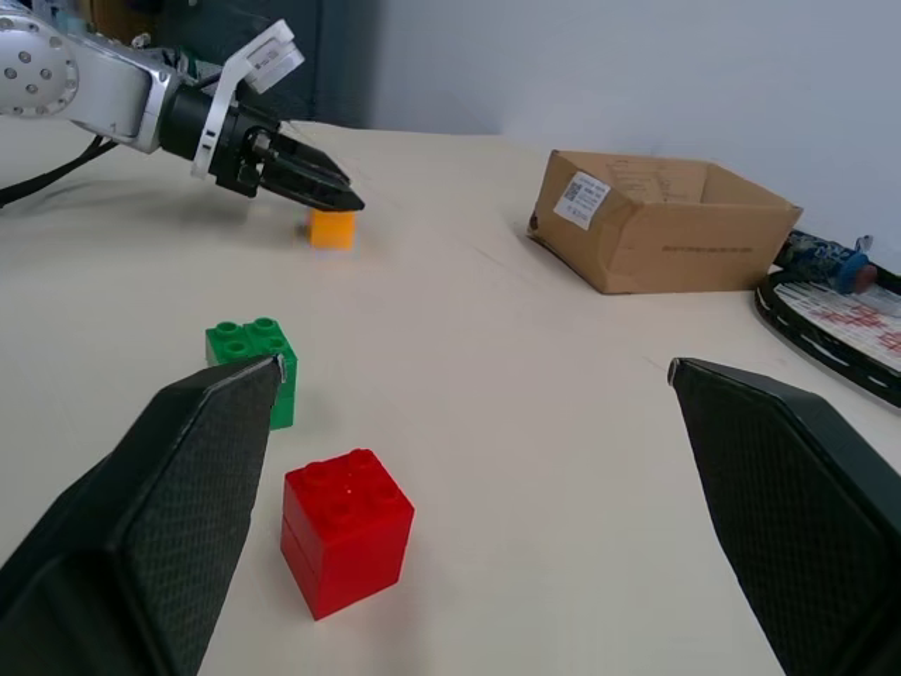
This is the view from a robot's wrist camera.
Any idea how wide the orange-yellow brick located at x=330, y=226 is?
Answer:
About 1.3 in
